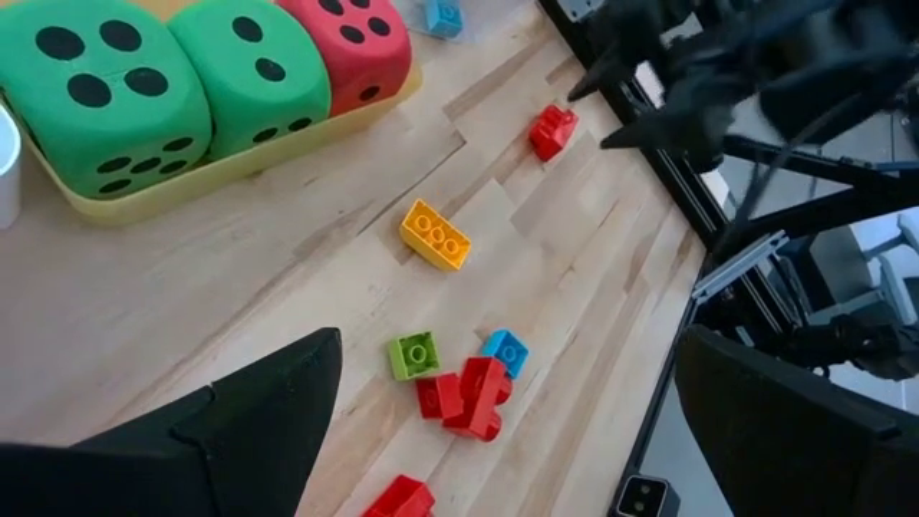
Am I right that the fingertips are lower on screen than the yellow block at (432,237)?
Yes.
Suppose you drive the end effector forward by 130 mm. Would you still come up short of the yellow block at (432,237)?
yes
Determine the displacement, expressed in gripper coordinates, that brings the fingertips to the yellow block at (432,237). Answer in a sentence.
It's 37 mm to the left, 58 mm down and 279 mm forward in the gripper's frame.
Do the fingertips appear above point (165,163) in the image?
No.
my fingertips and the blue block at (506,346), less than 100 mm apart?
no
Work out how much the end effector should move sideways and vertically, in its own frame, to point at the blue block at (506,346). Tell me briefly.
Go 26 mm to the right and 153 mm down.
